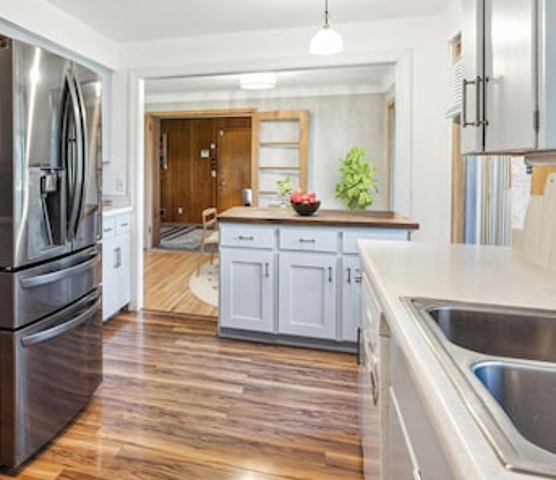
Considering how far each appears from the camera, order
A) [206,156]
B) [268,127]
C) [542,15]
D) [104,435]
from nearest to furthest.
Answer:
1. [542,15]
2. [104,435]
3. [268,127]
4. [206,156]

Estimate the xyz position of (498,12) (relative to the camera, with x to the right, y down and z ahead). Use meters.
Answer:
(0.63, -0.66, 1.20)

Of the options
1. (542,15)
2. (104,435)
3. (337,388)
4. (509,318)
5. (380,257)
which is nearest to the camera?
(542,15)

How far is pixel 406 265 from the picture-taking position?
164cm

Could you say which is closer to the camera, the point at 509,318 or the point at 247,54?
the point at 509,318

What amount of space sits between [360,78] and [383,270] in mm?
4792

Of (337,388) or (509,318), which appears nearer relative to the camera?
(509,318)

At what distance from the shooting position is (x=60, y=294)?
6.86 feet

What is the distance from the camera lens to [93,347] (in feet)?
7.97

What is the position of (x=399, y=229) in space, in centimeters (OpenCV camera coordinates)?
(80, -9, 299)

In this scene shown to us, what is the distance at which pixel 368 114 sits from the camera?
6.08 metres

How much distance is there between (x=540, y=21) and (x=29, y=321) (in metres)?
2.08

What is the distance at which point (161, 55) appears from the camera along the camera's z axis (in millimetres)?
3633

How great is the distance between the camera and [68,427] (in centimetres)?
227

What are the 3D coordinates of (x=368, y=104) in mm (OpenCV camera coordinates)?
(1274, -1930, 6061)

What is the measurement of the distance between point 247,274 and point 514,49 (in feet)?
8.14

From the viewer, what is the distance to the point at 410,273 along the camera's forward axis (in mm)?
1522

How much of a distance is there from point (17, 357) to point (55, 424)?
44cm

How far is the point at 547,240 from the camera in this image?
1.59 metres

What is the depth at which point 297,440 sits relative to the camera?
7.28ft

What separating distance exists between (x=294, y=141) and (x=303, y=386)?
438 centimetres

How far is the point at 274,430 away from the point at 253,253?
1300 millimetres

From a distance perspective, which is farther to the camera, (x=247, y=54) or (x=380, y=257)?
(x=247, y=54)
